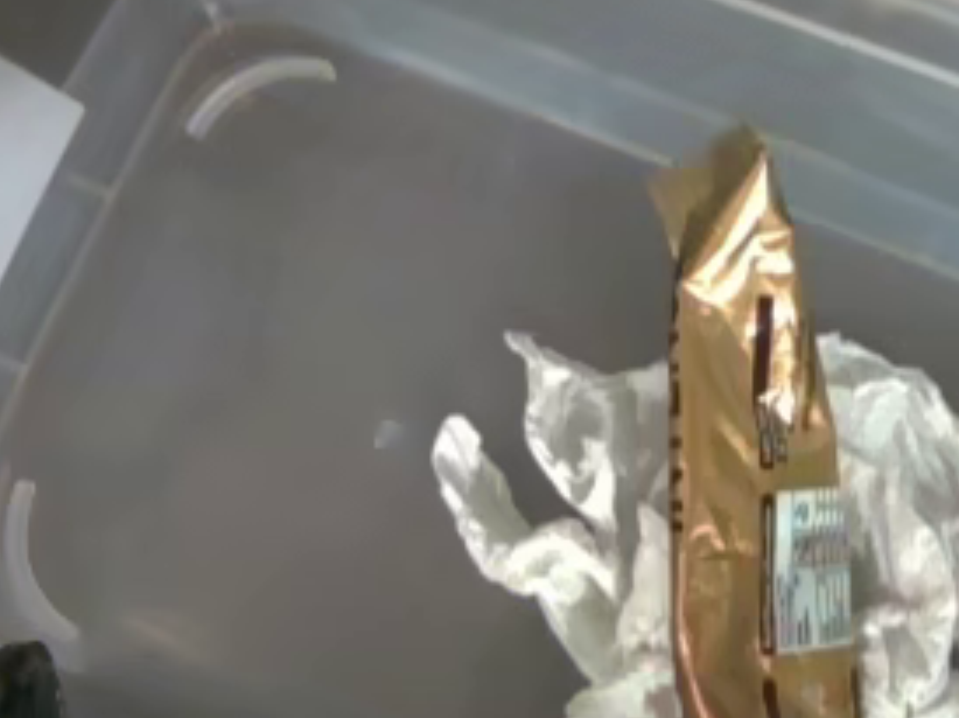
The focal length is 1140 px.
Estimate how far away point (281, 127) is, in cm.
27.9
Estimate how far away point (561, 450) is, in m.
0.242
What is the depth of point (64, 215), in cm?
26.7
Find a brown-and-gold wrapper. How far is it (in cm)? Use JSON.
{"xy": [761, 527], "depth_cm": 21.1}
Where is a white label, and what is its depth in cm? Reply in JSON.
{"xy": [810, 590], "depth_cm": 21.4}
